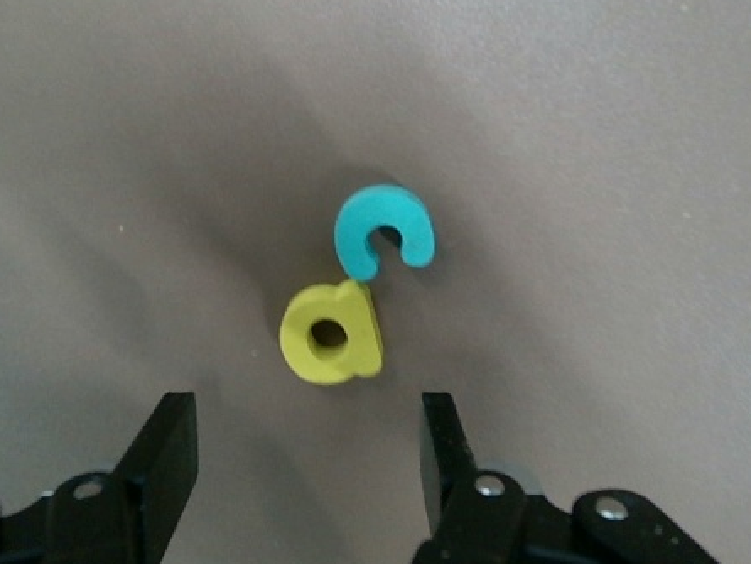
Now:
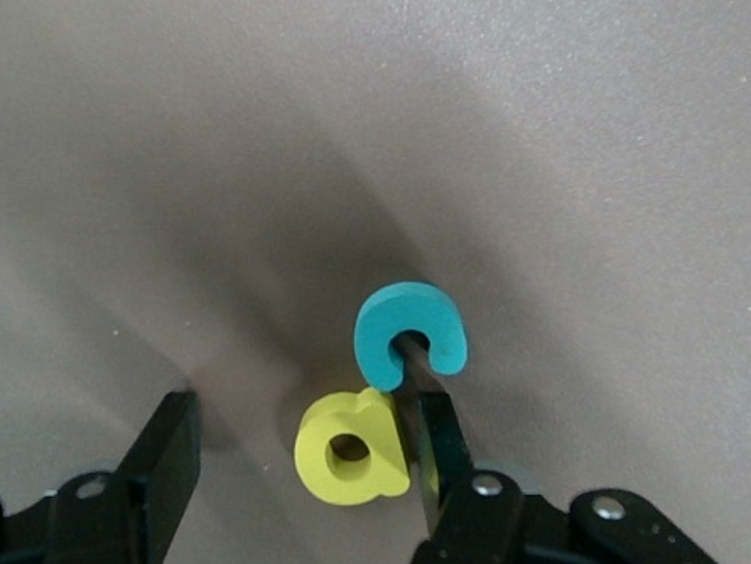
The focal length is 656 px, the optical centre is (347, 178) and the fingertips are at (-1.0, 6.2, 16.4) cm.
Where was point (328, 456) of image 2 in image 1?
[309, 339]
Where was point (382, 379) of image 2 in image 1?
[359, 270]
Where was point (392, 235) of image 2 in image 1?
[364, 155]
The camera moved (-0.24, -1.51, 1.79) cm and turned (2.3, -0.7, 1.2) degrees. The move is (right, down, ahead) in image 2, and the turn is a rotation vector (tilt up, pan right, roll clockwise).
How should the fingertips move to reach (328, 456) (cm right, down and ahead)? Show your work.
Same point in image 1: (309, 339)
Lens distortion: small
With the camera's turn undone = (309, 339) rotated by (-2.3, 0.7, -1.2) degrees = (320, 368)
Parallax in y = 368 - 456 = -88 px
Pixels from centre = 368 - 178 = 190 px
Depth = (focal length * move down - pixels from centre * move ahead) / parallax = (656 * (-1.51) - 190 * 1.79) / (-88) = (-990.56 - 340.1) / (-88) = -1330.66 / (-88) = 15.1 cm
Right of the camera = (x - centre x) * depth / focal length = (328 - 347) * 15.1 / 656 = -0.4 cm
Down from the camera = (y - centre y) * depth / focal length = (456 - 178) * 15.1 / 656 = 6.4 cm
From the fingertips = (right, down, depth) - fingertips = (-0.4, 6.4, 15.1) - (-1.0, 6.2, 16.4) = (0.6, 0.2, -1.3) cm
If I closed now, would that point be between the fingertips? yes
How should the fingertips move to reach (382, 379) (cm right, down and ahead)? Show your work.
Same point in image 1: (359, 270)
Lens distortion: small
With the camera's turn undone = (359, 270) rotated by (-2.3, 0.7, -1.2) degrees = (369, 297)
Parallax in y = 297 - 379 = -82 px
Pixels from centre = 297 - 178 = 119 px
Depth = (focal length * move down - pixels from centre * move ahead) / parallax = (656 * (-1.51) - 119 * 1.79) / (-82) = (-990.56 - 213.01) / (-82) = -1203.57 / (-82) = 14.7 cm
Right of the camera = (x - centre x) * depth / focal length = (382 - 347) * 14.7 / 656 = 0.8 cm
Down from the camera = (y - centre y) * depth / focal length = (379 - 178) * 14.7 / 656 = 4.5 cm
From the fingertips = (right, down, depth) - fingertips = (0.8, 4.5, 14.7) - (-1.0, 6.2, 16.4) = (1.8, -1.7, -1.7) cm
If I closed now, would that point be between the fingertips? no
